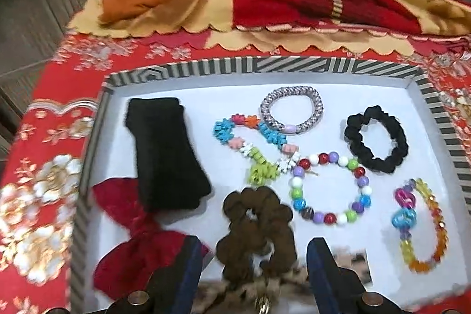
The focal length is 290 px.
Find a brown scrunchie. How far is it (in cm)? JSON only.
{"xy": [257, 231], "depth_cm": 19.1}
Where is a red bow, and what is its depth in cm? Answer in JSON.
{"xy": [136, 231], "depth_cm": 19.3}
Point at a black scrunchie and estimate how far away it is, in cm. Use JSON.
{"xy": [375, 139], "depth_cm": 25.5}
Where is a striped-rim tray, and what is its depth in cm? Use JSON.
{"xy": [459, 161], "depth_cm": 21.7}
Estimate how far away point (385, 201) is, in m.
0.23
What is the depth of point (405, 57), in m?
0.32
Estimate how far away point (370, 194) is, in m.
0.23
